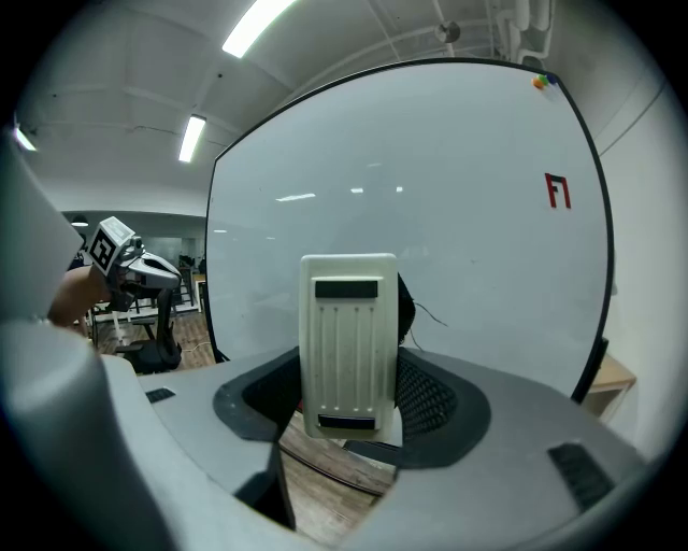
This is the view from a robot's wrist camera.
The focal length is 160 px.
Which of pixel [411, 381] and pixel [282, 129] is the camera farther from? pixel [282, 129]
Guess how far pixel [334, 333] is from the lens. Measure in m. 0.082
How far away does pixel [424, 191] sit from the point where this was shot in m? 0.228
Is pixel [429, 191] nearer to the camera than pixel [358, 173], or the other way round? pixel [429, 191]
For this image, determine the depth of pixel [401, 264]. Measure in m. 0.250
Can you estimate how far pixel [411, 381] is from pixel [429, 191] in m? 0.257
